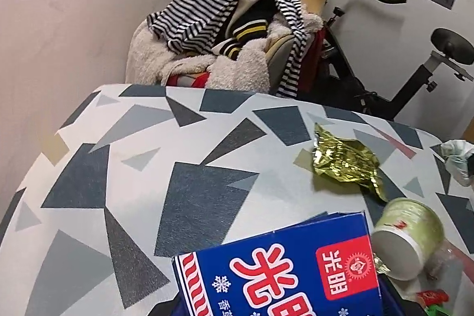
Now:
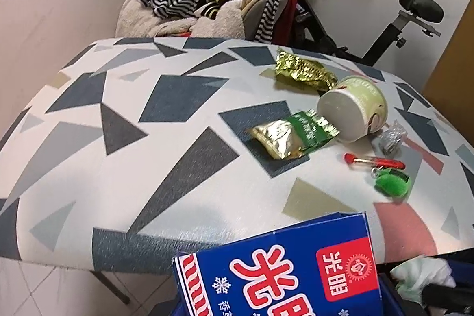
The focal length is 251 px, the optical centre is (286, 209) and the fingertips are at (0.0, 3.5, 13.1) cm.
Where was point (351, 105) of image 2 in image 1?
[409, 250]
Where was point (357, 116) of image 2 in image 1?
[412, 259]
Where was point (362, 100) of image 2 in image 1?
[421, 243]
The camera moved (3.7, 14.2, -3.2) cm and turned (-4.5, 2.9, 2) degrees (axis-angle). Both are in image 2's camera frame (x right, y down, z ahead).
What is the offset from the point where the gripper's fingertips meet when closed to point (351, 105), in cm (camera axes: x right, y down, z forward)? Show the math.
Same point in image 1: (409, 250)
Lens distortion: too large to triangulate
Estimated depth ≈ 26.7 cm
Right of the camera ≈ 7.6 cm
Down from the camera ≈ -12.1 cm
From the fingertips = (right, down, depth) - fingertips = (7.6, -12.1, 26.7) - (0.0, 3.5, 13.1) = (7.6, -15.6, 13.6) cm
If I closed now, would that point be between the fingertips? no
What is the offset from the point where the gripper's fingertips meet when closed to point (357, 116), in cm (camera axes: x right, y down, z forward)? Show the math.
Same point in image 1: (412, 259)
Lens distortion: too large to triangulate
Estimated depth ≈ 27.3 cm
Right of the camera ≈ 8.4 cm
Down from the camera ≈ -11.0 cm
From the fingertips = (right, down, depth) - fingertips = (8.4, -11.0, 27.3) - (0.0, 3.5, 13.1) = (8.4, -14.5, 14.2) cm
If I closed now, would that point be between the fingertips? no
